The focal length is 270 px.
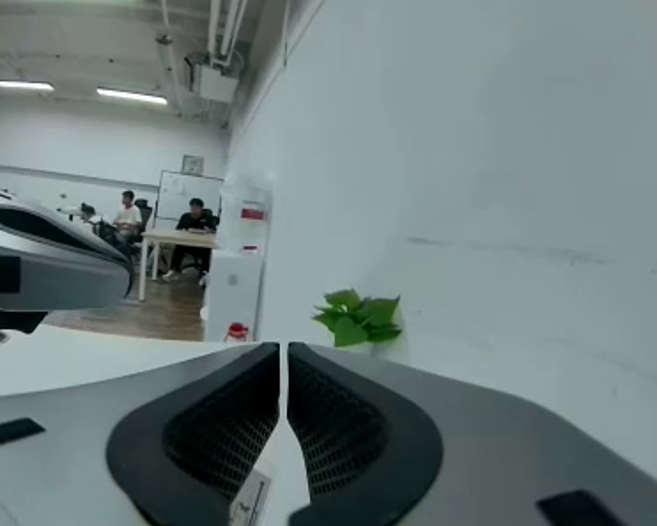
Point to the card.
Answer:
(248,512)

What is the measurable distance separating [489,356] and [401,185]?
0.349 m

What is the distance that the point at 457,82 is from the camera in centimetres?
38.4

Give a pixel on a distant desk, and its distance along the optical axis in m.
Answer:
(183, 236), 2.756 m

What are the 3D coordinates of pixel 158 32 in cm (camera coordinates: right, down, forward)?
(-200.8, -268.6, 206.1)

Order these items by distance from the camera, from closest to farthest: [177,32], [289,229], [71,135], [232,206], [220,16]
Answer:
[289,229] → [232,206] → [220,16] → [177,32] → [71,135]

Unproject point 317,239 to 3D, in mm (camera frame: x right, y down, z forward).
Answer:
(-34, -74, 875)

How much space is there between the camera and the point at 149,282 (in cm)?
315.8

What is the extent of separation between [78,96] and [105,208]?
209.0 cm

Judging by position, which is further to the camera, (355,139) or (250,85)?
(250,85)

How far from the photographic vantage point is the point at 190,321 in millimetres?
2396

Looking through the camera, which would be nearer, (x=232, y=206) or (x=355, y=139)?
(x=355, y=139)

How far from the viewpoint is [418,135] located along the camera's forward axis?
479 millimetres

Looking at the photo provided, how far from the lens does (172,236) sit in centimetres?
254.7

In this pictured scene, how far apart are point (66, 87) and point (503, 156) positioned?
19.440ft

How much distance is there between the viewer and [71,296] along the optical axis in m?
0.110

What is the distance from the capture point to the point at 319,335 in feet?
2.712

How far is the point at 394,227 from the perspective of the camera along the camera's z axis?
552 mm

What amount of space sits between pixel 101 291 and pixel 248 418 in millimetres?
109
